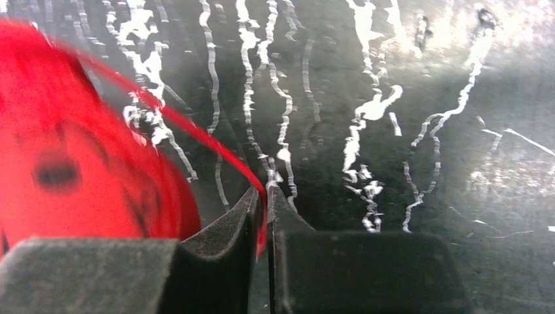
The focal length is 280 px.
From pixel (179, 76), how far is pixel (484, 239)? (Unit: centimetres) 19.9cm
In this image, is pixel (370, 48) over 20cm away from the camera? no
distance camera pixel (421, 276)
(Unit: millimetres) 31mm
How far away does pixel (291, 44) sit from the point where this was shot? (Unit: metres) 0.150m
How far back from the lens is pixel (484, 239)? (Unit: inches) 4.9in
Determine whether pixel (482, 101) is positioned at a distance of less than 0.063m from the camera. no
